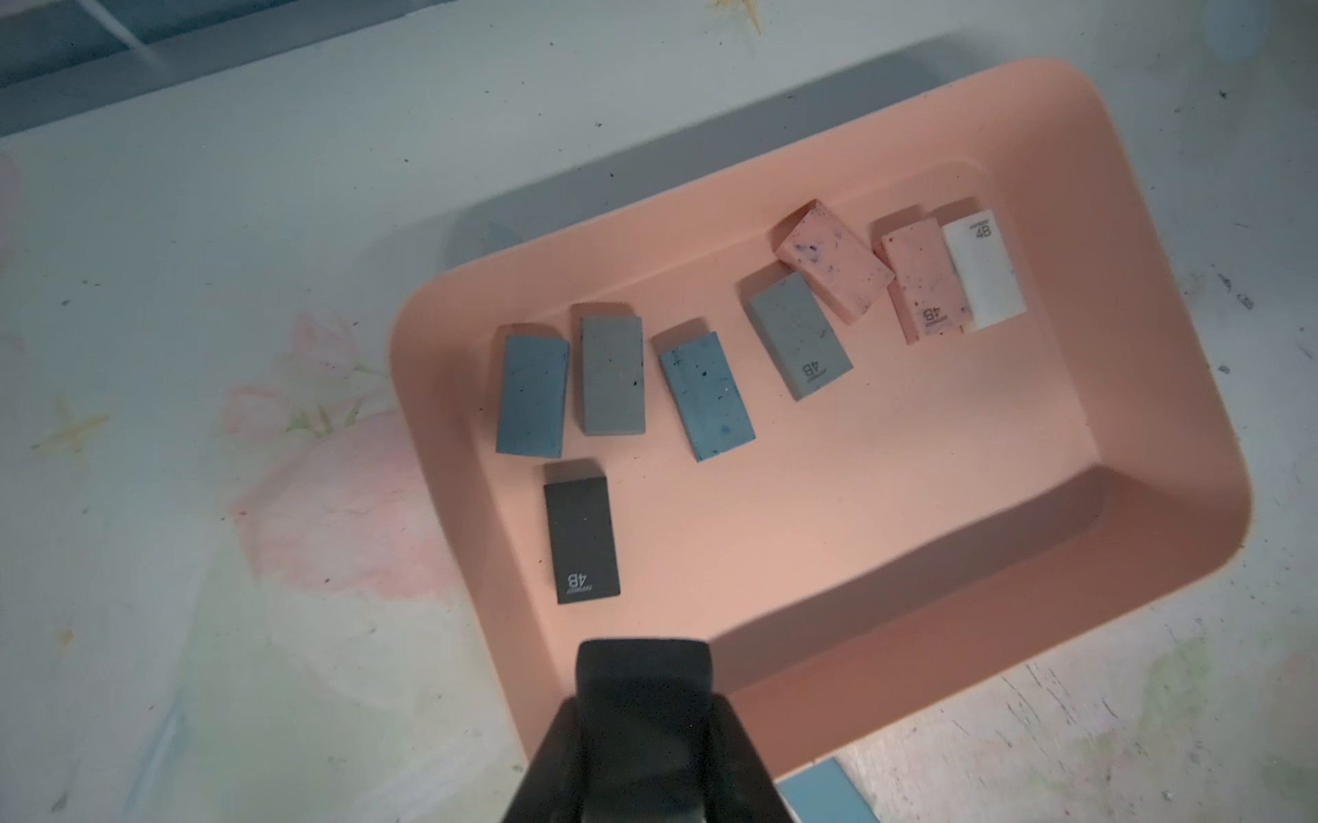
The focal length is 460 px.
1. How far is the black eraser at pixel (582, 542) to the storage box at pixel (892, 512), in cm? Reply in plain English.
13.1 cm or so.
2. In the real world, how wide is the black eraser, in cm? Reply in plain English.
Approximately 2.5 cm.
